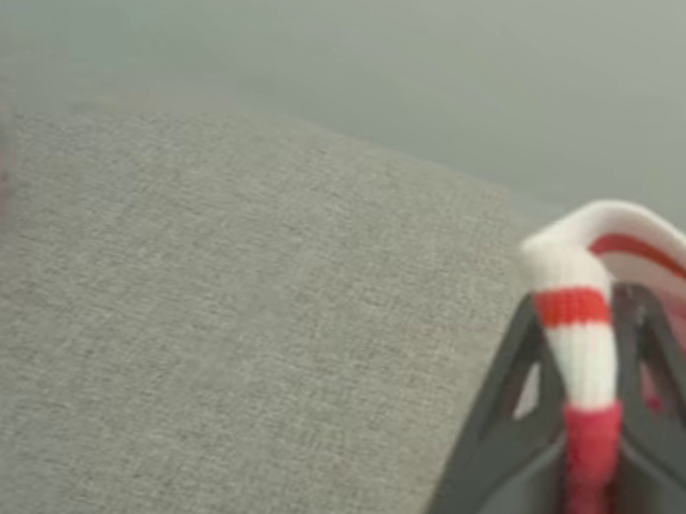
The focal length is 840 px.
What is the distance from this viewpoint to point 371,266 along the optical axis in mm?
309

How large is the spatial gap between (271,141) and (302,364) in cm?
14.3

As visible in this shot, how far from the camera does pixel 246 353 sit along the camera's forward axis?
0.27m

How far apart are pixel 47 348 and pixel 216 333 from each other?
0.04 m

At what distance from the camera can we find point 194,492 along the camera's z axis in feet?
0.75

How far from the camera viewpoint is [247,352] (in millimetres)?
268

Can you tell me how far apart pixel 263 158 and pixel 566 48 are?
0.35m

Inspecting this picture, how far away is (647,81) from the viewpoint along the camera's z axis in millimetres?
620

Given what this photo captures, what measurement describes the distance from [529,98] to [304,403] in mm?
468

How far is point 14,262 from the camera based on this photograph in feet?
0.93

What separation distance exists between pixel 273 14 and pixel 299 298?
0.45 metres

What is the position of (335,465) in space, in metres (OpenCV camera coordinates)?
(-0.001, 0.058, 0.240)

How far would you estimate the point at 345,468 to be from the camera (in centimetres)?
23.9

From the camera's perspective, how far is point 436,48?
0.66 metres

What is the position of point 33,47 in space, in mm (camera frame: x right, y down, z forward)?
(-131, -92, 409)

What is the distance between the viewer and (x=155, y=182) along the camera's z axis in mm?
330

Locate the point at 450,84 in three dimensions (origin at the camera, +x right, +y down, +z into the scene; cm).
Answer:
(8.6, -14.0, 67.6)
